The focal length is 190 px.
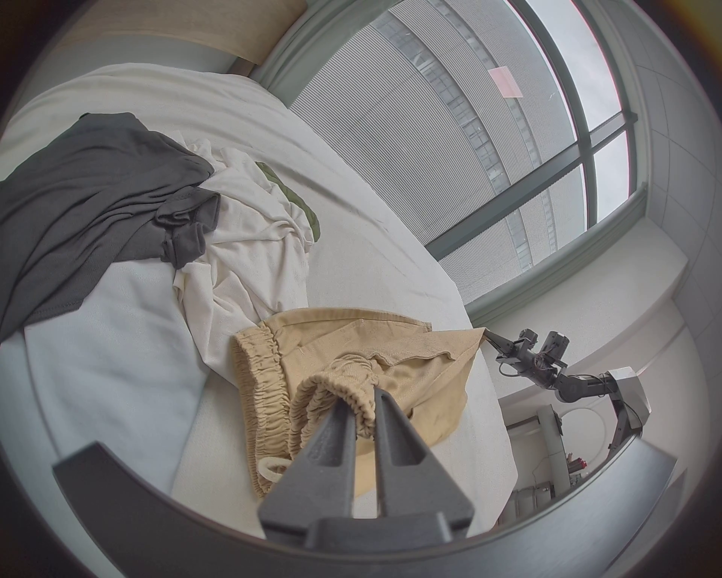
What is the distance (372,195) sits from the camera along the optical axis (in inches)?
33.42

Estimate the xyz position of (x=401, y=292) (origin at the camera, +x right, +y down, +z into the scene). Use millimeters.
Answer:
(107, 9, 500)

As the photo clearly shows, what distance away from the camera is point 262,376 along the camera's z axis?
0.405ft

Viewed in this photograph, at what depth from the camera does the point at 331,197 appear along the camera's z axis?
46.8 centimetres

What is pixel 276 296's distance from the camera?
0.163m

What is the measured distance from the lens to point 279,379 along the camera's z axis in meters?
0.133

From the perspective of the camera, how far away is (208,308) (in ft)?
0.378

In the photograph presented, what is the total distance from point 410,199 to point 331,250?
3.715ft

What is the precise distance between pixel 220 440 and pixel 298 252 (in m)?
0.194

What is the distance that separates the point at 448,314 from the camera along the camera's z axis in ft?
2.634

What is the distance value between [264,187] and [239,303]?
188mm

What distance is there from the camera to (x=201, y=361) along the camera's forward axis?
0.368 ft

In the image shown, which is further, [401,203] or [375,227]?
[401,203]

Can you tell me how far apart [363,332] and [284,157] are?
0.427m

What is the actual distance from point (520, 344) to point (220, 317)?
20.47 inches

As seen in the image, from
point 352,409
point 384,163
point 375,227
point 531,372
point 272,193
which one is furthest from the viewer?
point 384,163

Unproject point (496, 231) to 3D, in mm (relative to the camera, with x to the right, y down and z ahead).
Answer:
(1062, -453, 1291)

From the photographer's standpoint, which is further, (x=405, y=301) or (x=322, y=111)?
(x=322, y=111)

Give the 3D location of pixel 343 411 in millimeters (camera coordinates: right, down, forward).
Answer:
(-7, 47, 68)

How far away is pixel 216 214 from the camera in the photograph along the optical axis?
14.3cm

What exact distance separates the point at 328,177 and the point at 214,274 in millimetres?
492

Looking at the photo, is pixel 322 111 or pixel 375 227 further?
pixel 322 111

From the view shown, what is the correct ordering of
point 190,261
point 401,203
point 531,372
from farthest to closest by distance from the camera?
point 401,203 → point 531,372 → point 190,261
